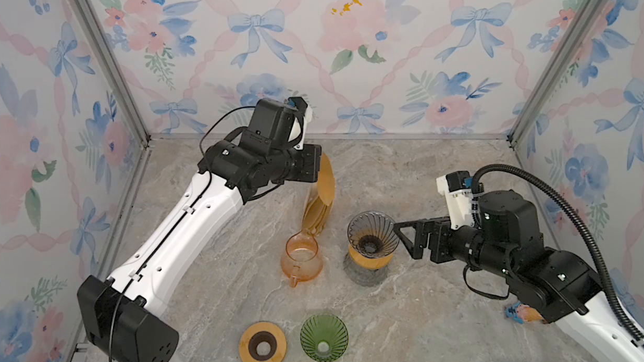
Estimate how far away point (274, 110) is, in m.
0.56
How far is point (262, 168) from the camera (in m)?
0.54
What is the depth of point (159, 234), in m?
0.47
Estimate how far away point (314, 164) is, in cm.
66.9
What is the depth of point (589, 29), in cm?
96.8
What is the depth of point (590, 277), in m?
0.49
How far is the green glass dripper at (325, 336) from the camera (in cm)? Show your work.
Physical size ≈ 9.8 cm
Opposite edges: (301, 336), (349, 336)
Size in pixels = 349 - 301 = 48 px
Focal length ≈ 390 px
Distance from the camera = focal length * physical size / size in pixels = 390 * 9.8 / 48 = 79.6 cm
